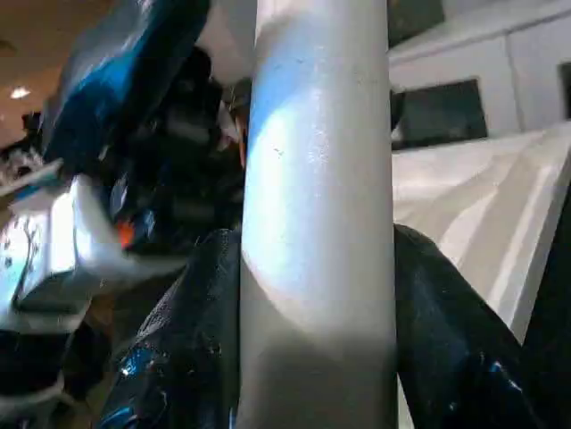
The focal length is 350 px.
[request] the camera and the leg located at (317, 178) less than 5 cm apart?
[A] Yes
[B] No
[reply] B
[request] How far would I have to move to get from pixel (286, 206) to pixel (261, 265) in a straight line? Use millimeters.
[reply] 15 mm
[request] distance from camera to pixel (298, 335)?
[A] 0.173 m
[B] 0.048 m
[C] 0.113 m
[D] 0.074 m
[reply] D
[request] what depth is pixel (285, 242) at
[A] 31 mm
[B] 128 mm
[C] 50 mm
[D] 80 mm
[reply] D
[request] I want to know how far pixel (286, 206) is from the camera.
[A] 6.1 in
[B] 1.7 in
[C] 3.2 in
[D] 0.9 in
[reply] C
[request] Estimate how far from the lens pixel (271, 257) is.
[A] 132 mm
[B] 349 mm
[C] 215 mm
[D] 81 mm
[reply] D
